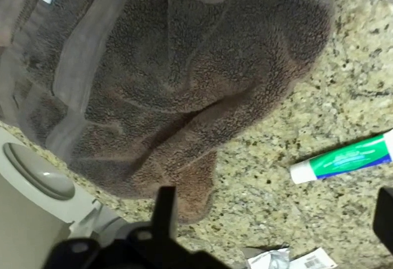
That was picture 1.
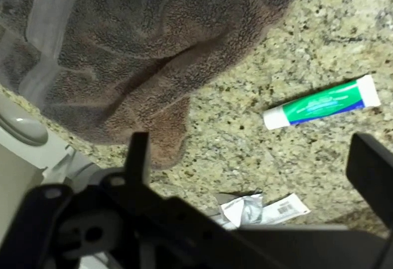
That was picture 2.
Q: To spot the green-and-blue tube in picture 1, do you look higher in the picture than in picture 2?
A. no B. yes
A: A. no
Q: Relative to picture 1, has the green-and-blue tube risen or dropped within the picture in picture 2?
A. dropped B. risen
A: B. risen
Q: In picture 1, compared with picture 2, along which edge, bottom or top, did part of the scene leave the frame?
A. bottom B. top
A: A. bottom
